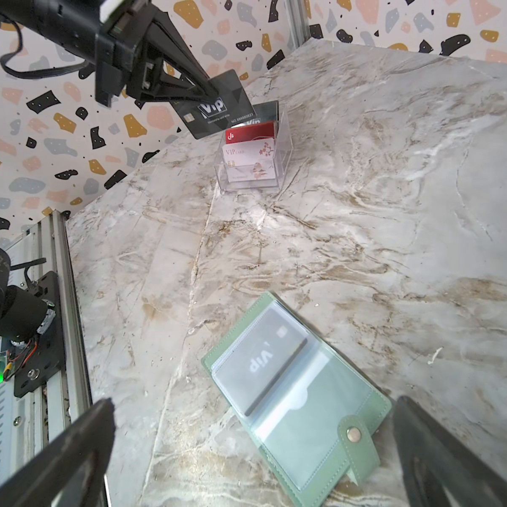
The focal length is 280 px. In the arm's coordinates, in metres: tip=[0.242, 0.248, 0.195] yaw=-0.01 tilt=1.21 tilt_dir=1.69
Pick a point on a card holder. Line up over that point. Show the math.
Card holder: pixel (320, 421)
Where the gripper would land: (325, 469)
Offset right in the picture ≈ 0.002 m
Offset up in the picture ≈ 0.031 m
Picture right, in the arm's axes = (cos(yaw), sin(yaw)) = (cos(-0.01), sin(-0.01)) = (1.000, -0.010)
Picture up, in the arm's axes = (-sin(yaw), cos(yaw)) = (0.010, 1.000)
Move = offset right · picture right + offset up · picture up = 0.002 · (1.000, -0.010) + 0.031 · (0.010, 1.000) = (0.002, 0.031) m
New position = tip + move = (0.242, 0.248) + (0.002, 0.031) = (0.244, 0.279) m
Distance to move = √(0.002² + 0.031²) = 0.031 m
Lined up before moving (within 0.02 m)? 0.031 ≥ 0.02, so no
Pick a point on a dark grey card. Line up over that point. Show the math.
Dark grey card: pixel (218, 113)
Where the gripper would land: (325, 469)
Offset right in the picture ≈ -0.045 m
Offset up in the picture ≈ 0.287 m
Picture right, in the arm's axes = (cos(yaw), sin(yaw)) = (cos(-0.01), sin(-0.01)) = (1.000, -0.010)
Picture up, in the arm's axes = (-sin(yaw), cos(yaw)) = (0.010, 1.000)
Move = offset right · picture right + offset up · picture up = -0.045 · (1.000, -0.010) + 0.287 · (0.010, 1.000) = (-0.042, 0.287) m
New position = tip + move = (0.242, 0.248) + (-0.042, 0.287) = (0.200, 0.535) m
Distance to move = √((-0.042)² + 0.287²) = 0.290 m
Lined up before moving (within 0.02 m)? 0.290 ≥ 0.02, so no
